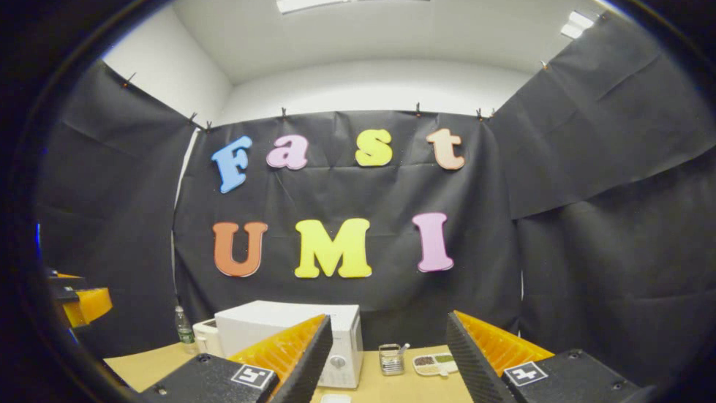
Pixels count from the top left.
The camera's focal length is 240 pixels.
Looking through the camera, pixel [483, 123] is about 1211 millimeters away.
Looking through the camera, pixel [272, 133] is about 1249 millimeters away.
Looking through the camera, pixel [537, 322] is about 653 millimeters away.
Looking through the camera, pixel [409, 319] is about 876 millimeters away.
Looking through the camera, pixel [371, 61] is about 1650 millimeters away.
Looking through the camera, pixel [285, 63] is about 1703 millimeters away.
